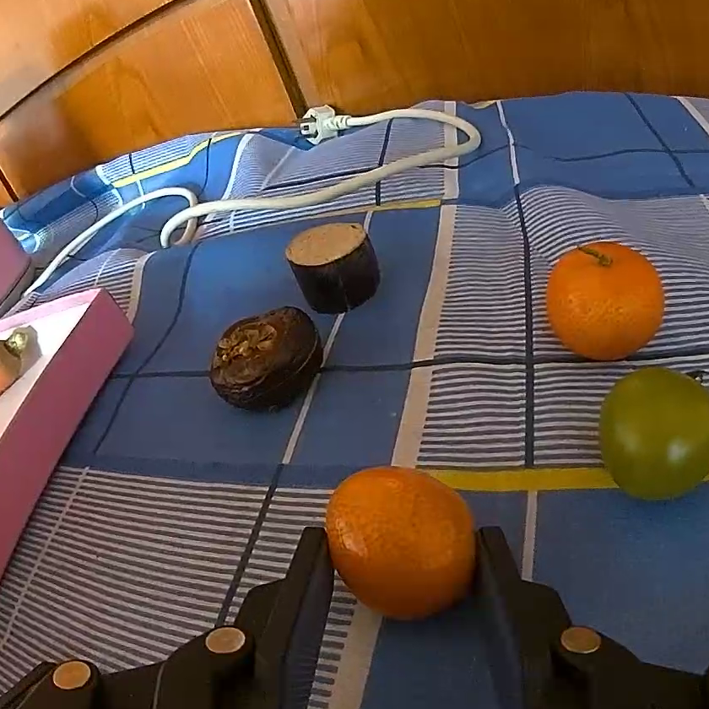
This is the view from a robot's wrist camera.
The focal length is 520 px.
With y measured downward from the top of the image, whose center has the higher y number, the green fruit at pixel 657,420 or the orange at pixel 400,531?
the orange
Which way, right or left, is the wrong direction to pan the camera to centre the green fruit at pixel 657,420?
left
Would choosing the orange at pixel 400,531 be an error if the request was for whichever of the orange at pixel 400,531 and the green fruit at pixel 657,420 is further right in the image?
yes
